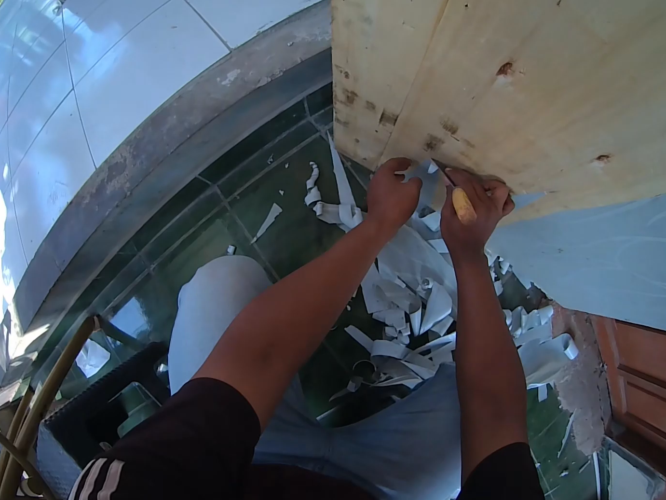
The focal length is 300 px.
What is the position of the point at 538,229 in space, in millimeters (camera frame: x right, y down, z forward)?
(357, -36, 427)

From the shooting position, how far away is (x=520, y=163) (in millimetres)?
310

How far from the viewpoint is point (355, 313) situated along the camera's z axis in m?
0.719

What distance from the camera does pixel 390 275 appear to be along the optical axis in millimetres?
708

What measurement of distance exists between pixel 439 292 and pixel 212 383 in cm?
58.7

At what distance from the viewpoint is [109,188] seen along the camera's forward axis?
1.626ft

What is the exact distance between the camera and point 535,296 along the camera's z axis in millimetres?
729

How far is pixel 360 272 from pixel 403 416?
25.4 cm

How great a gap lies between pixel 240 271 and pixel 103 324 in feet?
2.396

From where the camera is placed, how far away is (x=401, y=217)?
42.7 centimetres

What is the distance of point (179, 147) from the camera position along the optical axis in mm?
507

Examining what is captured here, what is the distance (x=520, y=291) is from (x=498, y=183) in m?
0.509

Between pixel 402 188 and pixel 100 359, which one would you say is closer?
pixel 402 188

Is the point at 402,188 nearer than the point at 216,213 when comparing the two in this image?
Yes

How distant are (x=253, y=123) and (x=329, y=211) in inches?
10.89

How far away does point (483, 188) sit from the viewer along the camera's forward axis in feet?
1.284

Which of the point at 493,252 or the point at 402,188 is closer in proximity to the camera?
the point at 402,188

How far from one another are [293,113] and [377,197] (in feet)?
1.254

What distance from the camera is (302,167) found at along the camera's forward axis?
72.5 cm

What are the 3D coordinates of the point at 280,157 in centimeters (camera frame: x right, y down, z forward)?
(-13.3, -23.7, 73.1)

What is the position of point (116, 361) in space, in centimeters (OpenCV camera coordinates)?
(-70.5, 36.3, 73.2)
